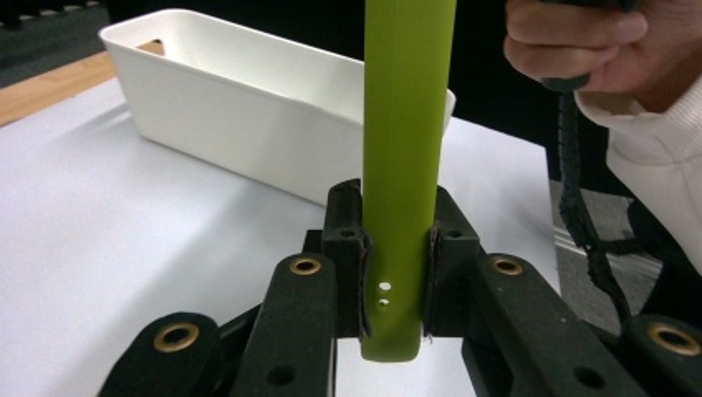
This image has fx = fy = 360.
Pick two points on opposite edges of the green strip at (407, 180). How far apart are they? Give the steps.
Actual size ≈ 1.6 cm
Opposite edges: (363, 179), (435, 181)
Size in the image = √((435 − 363)² + (181 − 179)²) = 72 px
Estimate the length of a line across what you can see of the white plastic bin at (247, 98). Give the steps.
Actual size ≈ 12.6 cm
Opposite edges: (212, 162), (252, 30)
Size in the image = √((252 − 212)² + (162 − 30)²) = 138 px
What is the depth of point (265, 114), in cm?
26.3
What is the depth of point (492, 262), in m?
0.07
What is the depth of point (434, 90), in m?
0.07
